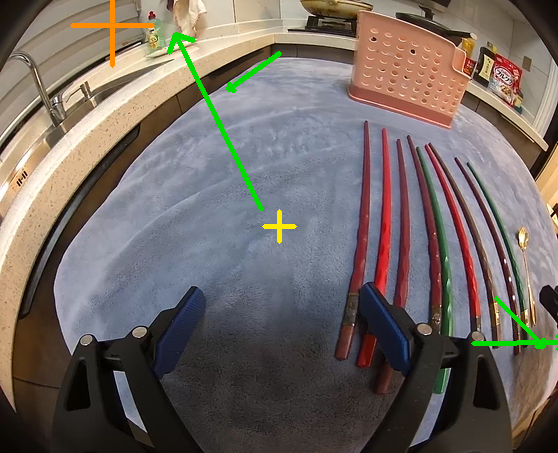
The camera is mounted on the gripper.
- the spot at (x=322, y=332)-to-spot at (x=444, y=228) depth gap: 0.04 metres
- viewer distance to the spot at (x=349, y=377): 0.09 metres
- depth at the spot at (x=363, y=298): 0.11 metres
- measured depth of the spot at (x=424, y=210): 0.15 metres
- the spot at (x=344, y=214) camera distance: 0.15 metres
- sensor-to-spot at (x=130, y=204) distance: 0.16 metres
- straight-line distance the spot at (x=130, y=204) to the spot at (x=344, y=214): 0.18 metres
